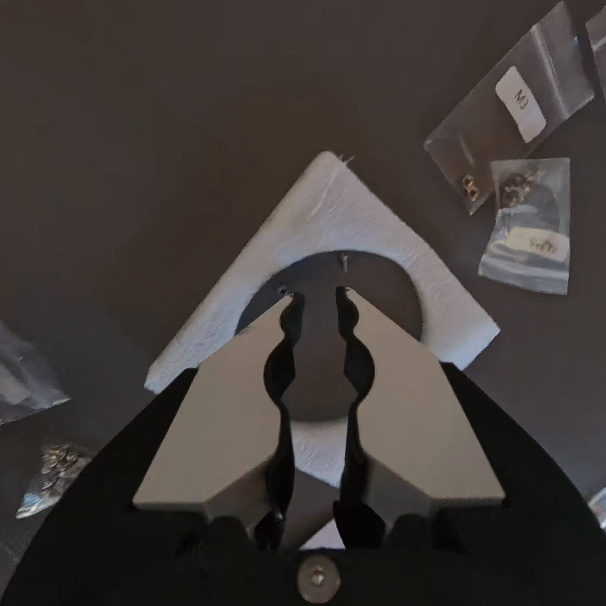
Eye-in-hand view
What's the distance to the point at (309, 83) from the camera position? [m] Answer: Around 0.135 meters.
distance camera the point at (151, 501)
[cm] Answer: Maybe 6.3 centimeters.
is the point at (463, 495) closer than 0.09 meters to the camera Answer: Yes.
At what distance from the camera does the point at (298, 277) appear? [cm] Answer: Its depth is about 15.8 centimeters.
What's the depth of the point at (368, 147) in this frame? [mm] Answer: 144 millimeters.
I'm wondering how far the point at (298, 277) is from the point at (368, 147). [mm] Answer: Close to 58 millimeters.
